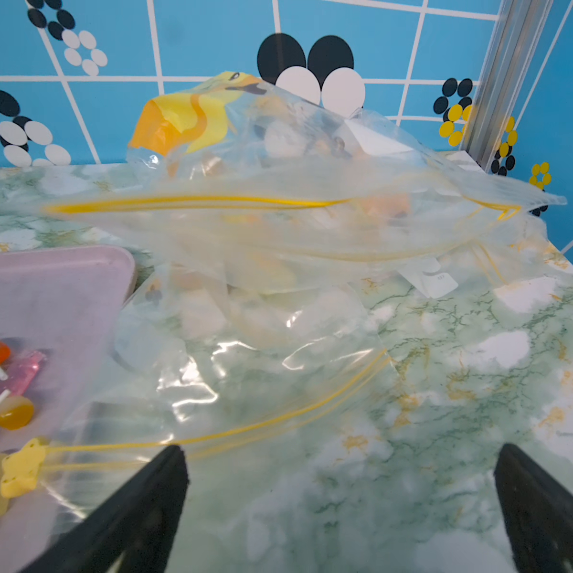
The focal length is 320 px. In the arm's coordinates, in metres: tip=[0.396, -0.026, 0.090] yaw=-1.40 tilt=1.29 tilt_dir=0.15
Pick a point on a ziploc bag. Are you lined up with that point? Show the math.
Ziploc bag: pixel (214, 380)
Where the gripper would land if lowered vertically: (323, 529)
Error right in the image ≈ -0.068 m
Error up in the image ≈ 0.067 m
Image right, in the arm's axes = (cos(yaw), sin(yaw)) = (cos(-1.40), sin(-1.40)) = (0.170, -0.985)
Image up, in the arm's axes = (-sin(yaw), cos(yaw)) = (0.985, 0.170)
Move = error right * image right + error up * image up = -0.068 * (0.170, -0.985) + 0.067 * (0.985, 0.170) = (0.054, 0.078) m
Goal = tip + move = (0.396, -0.026) + (0.054, 0.078) = (0.450, 0.052) m
Distance to move = sqrt(0.054^2 + 0.078^2) = 0.095 m
Lined up (within 0.02 m)? 0.095 >= 0.02, so no
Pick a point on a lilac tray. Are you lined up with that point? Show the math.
Lilac tray: pixel (42, 299)
Where the gripper would land if lowered vertically: (323, 529)
Error right in the image ≈ -0.200 m
Error up in the image ≈ 0.119 m
Image right, in the arm's axes = (cos(yaw), sin(yaw)) = (cos(-1.40), sin(-1.40)) = (0.170, -0.985)
Image up, in the arm's axes = (-sin(yaw), cos(yaw)) = (0.985, 0.170)
Move = error right * image right + error up * image up = -0.200 * (0.170, -0.985) + 0.119 * (0.985, 0.170) = (0.083, 0.217) m
Goal = tip + move = (0.396, -0.026) + (0.083, 0.217) = (0.479, 0.191) m
Distance to move = sqrt(0.083^2 + 0.217^2) = 0.232 m
Lined up (within 0.02 m)? 0.232 >= 0.02, so no
